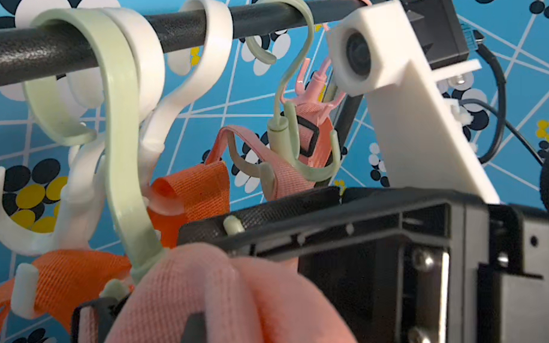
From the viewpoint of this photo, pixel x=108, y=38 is 115 mm away.
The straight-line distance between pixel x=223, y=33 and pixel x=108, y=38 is 63 mm.
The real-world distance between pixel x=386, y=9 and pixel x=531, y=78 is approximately 580 mm.
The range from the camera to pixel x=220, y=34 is 167 mm.
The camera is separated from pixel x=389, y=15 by 172 mm.
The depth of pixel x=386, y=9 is 172 mm.
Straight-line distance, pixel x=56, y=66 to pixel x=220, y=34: 72 mm.
